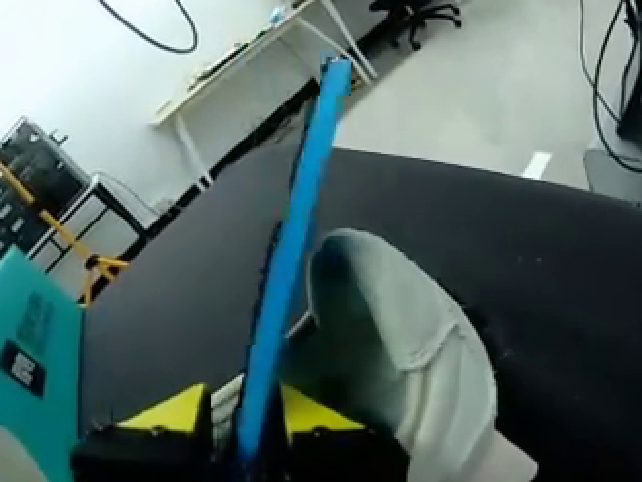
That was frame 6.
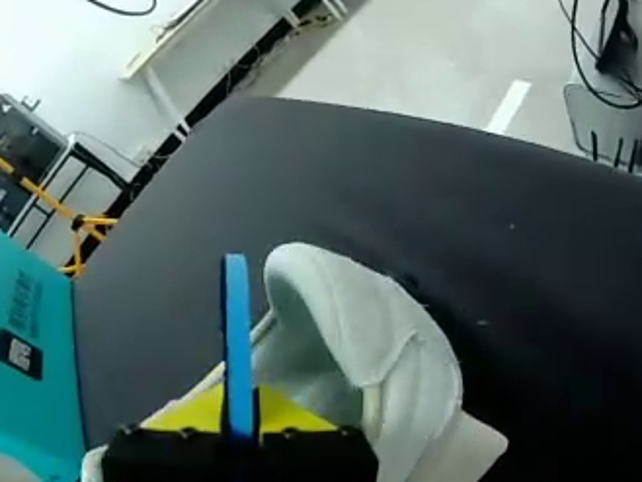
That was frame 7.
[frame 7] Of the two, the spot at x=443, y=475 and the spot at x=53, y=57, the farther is the spot at x=53, y=57.
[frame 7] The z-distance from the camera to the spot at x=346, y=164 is 0.3 m.
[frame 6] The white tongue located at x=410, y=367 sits 0.1 m from the camera.
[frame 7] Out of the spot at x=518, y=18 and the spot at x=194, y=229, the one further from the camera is the spot at x=518, y=18.
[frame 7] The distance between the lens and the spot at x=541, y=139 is 1.2 m.
